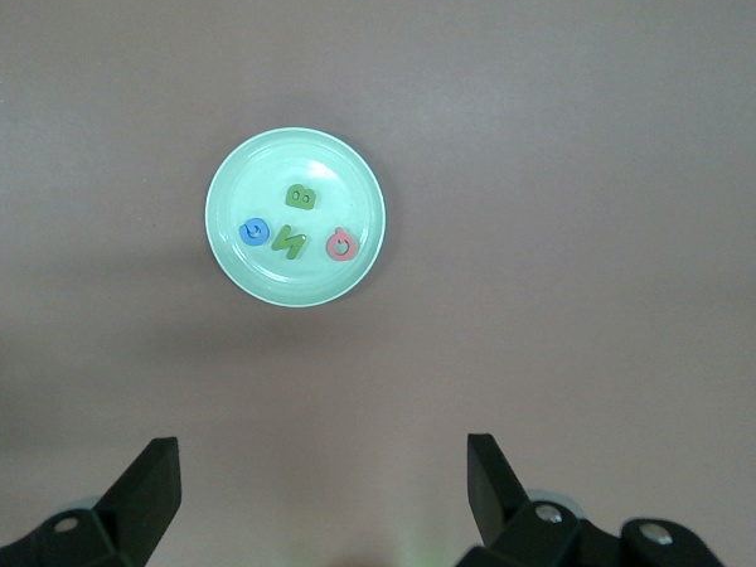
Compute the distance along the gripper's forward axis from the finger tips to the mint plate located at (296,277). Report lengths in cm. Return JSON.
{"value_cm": 40.8}
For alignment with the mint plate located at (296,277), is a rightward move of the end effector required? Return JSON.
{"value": false}
